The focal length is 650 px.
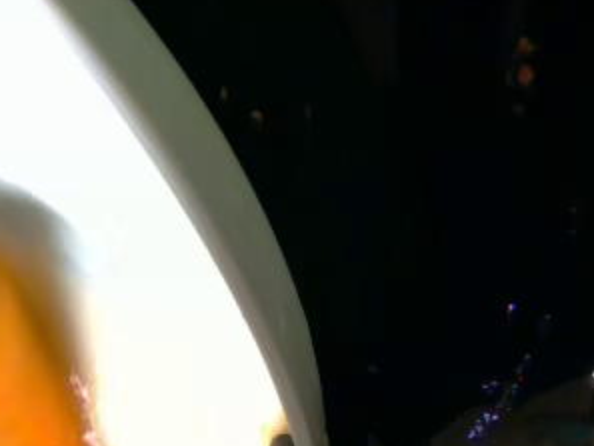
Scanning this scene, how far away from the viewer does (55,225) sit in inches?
3.88

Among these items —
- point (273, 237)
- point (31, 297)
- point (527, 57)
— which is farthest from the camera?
point (31, 297)

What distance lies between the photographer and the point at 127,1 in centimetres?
7.8

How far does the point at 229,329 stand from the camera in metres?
0.095

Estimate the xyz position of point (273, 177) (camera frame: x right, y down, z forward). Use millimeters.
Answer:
(-3, -6, 82)

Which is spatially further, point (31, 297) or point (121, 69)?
point (31, 297)

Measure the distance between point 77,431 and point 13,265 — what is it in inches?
1.34

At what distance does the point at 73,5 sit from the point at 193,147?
2.1cm

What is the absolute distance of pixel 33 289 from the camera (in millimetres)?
108

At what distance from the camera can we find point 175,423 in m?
0.110

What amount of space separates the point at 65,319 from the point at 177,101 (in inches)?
1.90

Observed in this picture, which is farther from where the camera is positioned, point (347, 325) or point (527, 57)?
point (347, 325)

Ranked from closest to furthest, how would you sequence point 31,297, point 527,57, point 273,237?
point 527,57 → point 273,237 → point 31,297

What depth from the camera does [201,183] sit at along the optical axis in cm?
8.1

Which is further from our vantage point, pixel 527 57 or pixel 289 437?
pixel 289 437

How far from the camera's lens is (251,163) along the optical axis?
83mm

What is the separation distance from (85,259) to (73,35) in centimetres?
3.5

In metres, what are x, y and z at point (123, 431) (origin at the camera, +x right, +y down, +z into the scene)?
(-0.032, 0.038, 0.118)

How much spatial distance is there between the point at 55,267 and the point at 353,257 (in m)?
0.049

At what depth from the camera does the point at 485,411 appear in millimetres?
89

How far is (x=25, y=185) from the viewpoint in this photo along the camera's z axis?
97mm

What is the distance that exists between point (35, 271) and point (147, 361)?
23 millimetres

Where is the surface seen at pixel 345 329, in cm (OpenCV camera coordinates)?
(0.7, 1.5, 9.0)
